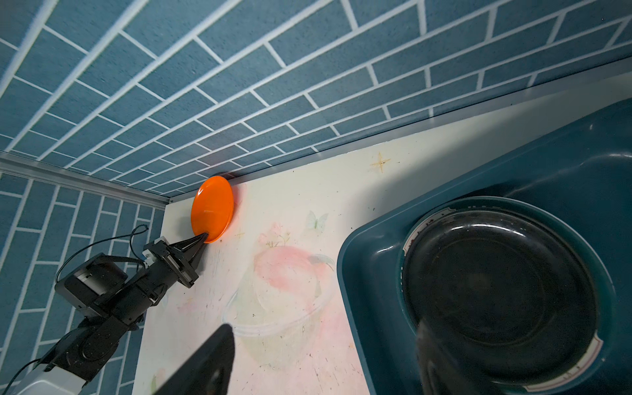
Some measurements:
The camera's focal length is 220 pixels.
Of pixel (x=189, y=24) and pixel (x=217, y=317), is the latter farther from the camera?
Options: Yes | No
Yes
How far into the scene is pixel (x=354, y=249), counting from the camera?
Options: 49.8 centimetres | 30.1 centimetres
30.1 centimetres
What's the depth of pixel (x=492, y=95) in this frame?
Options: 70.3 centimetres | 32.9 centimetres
32.9 centimetres
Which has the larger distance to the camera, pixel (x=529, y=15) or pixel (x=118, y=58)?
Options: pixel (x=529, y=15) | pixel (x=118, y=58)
pixel (x=118, y=58)
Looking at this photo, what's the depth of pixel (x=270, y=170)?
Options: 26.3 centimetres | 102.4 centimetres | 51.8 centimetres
51.8 centimetres
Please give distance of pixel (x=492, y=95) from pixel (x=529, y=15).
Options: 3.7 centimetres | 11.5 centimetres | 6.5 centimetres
11.5 centimetres
